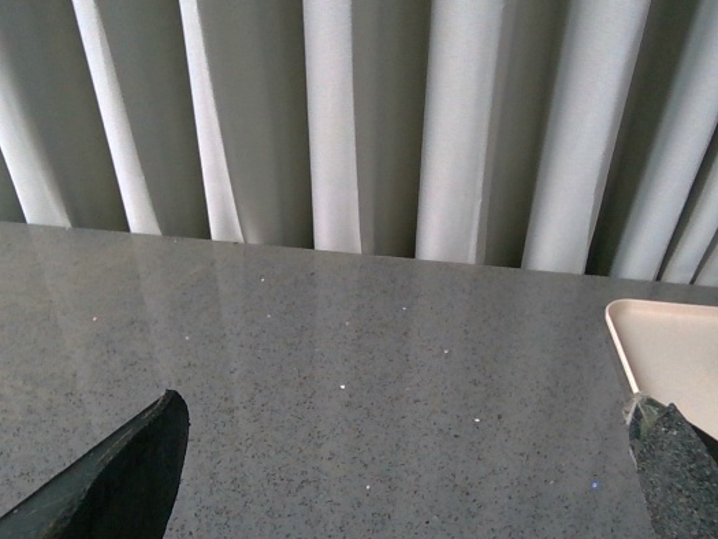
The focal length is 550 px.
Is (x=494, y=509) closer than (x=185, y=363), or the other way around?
(x=494, y=509)

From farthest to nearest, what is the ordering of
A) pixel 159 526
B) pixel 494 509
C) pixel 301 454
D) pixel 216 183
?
pixel 216 183 → pixel 301 454 → pixel 494 509 → pixel 159 526

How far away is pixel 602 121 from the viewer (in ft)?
1.815

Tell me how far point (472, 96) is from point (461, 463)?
366 mm

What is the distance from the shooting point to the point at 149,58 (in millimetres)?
618

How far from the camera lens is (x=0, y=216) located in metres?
0.790

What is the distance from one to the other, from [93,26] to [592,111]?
0.521 metres

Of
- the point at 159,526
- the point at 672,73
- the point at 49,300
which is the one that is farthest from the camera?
the point at 49,300

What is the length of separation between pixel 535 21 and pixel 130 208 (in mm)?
534

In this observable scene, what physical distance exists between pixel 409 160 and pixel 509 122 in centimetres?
12.3

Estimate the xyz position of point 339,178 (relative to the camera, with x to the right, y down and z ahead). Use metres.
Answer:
(-0.022, -0.105, 0.643)

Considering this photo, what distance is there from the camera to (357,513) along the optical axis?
0.357 metres

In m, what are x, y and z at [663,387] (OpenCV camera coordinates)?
(0.270, 0.105, 0.476)

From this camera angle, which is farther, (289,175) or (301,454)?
(289,175)

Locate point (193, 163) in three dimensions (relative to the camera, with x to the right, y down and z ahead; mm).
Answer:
(-211, -135, 701)

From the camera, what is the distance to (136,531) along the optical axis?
7.9 centimetres

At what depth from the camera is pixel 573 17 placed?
1.754ft

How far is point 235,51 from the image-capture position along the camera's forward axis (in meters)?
0.578

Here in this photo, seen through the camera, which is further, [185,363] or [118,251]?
[118,251]

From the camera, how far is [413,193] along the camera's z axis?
2.262ft

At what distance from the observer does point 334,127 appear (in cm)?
60.7

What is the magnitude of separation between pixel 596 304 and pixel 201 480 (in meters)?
0.444

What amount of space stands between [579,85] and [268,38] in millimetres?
325
